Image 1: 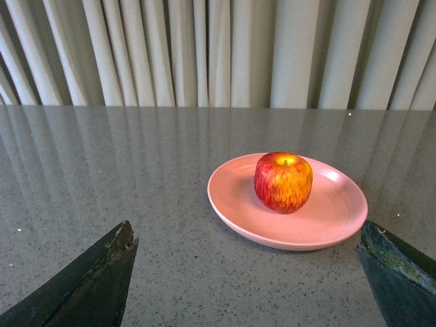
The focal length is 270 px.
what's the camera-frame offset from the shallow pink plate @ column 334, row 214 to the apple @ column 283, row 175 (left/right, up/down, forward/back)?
left: 2.8 in, then up: 1.9 in, then back: 1.2 in
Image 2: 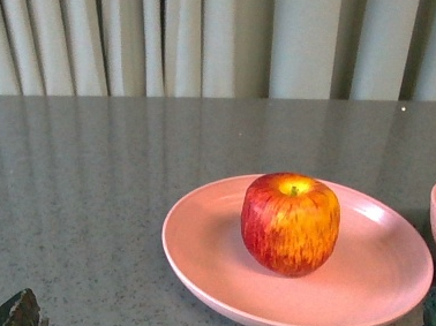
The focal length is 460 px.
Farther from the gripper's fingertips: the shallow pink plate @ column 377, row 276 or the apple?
the shallow pink plate
